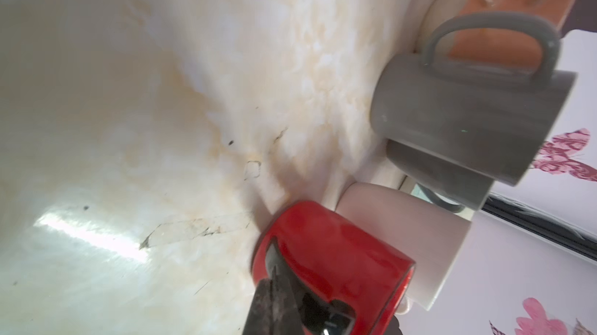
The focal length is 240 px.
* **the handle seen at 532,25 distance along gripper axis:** 3.8 inches.
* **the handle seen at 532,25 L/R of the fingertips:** Right.
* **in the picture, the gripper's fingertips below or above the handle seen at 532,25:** Below.
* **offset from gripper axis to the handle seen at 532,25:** 6.1 inches to the right; 3.4 inches up.
